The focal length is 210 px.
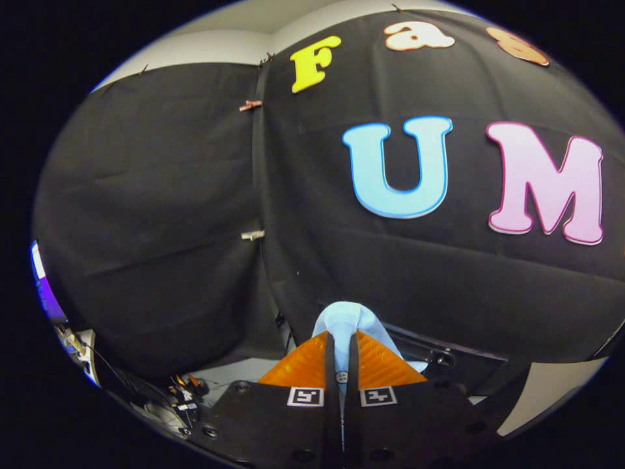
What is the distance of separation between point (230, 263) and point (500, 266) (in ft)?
3.501

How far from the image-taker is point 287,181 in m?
0.891

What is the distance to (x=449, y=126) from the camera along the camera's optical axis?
39.1cm

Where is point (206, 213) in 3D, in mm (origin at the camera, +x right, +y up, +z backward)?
(-479, 111, -874)

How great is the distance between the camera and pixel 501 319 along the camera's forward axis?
378mm

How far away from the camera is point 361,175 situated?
2.069 feet

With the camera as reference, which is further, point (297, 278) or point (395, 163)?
point (297, 278)

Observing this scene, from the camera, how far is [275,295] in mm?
1090

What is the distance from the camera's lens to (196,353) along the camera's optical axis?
0.921 metres

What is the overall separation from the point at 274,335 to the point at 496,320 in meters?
1.208

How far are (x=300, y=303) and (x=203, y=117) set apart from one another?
1.177 metres

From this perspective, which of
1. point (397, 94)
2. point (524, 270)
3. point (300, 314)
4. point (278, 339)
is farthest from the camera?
point (278, 339)

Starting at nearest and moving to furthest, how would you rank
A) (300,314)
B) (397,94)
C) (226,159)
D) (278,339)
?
(397,94) < (226,159) < (300,314) < (278,339)

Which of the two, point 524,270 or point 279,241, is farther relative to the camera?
point 279,241

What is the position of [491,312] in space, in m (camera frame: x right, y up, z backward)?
(0.496, -0.255, -0.405)

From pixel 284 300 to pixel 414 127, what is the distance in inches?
41.16

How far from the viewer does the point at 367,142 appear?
1.903ft

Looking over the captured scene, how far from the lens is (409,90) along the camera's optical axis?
1.387 ft

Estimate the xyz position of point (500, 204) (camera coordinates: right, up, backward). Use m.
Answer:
(0.437, 0.089, -0.353)

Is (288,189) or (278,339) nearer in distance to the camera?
(288,189)

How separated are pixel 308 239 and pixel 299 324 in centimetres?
58.0

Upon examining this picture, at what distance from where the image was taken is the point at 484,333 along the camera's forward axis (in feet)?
1.384

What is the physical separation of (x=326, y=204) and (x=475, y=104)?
624 mm
